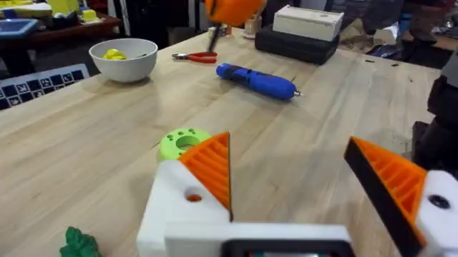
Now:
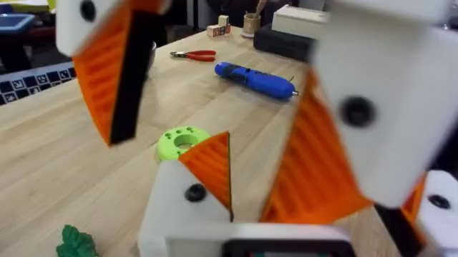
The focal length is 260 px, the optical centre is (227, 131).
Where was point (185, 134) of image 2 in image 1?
[187, 136]
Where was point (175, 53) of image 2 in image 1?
[177, 55]
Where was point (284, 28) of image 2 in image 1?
[284, 28]
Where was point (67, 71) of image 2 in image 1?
[70, 74]
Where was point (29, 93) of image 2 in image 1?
[33, 96]
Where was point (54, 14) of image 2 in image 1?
[57, 18]
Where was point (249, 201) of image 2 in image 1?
[250, 202]
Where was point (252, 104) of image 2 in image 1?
[253, 105]
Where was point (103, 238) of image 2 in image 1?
[105, 239]
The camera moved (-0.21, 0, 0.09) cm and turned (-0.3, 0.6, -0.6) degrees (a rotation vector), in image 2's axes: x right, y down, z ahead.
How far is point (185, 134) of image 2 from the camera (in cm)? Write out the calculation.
In image 1: (187, 136)
Lens distortion: small
Without the rotation = (187, 136) rotated by (0.3, -0.6, 0.6) degrees = (184, 134)
Shift in x = 184 - 185 = -1 px, too small to triangulate
Depth ≈ 43.3 cm
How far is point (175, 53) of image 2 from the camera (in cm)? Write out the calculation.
In image 1: (177, 55)
Lens distortion: small
Without the rotation = (177, 55) rotated by (0.3, -0.6, 0.6) degrees = (175, 53)
Shift in x = 175 - 175 = 0 px, too small to triangulate
Depth ≈ 76.1 cm
